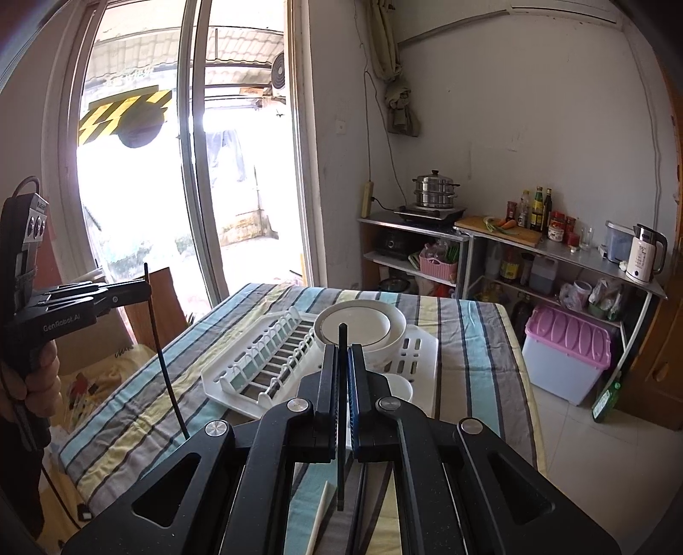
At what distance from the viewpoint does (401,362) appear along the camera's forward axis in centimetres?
44.5

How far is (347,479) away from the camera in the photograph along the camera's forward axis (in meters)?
0.26

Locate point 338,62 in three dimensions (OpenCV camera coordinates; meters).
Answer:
(-0.008, -1.350, 1.156)

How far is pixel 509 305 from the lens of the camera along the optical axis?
142.6 centimetres

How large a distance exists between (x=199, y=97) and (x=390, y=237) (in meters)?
1.43

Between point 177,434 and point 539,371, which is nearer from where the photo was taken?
point 177,434

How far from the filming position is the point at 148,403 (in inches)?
13.95

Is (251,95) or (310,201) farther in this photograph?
(251,95)

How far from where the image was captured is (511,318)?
4.647 ft

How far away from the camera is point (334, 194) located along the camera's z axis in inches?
58.85

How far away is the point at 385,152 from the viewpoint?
161.6 centimetres

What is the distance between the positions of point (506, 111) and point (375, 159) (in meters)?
0.95

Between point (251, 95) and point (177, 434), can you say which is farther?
point (251, 95)

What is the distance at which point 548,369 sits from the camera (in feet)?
3.16

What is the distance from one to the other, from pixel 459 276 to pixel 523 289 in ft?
1.42

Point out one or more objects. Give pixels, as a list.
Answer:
- pink-lidded bin (568, 354)

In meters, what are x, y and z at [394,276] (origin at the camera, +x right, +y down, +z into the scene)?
(0.394, -0.069, 1.860)

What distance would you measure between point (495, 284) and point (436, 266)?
1.518 ft
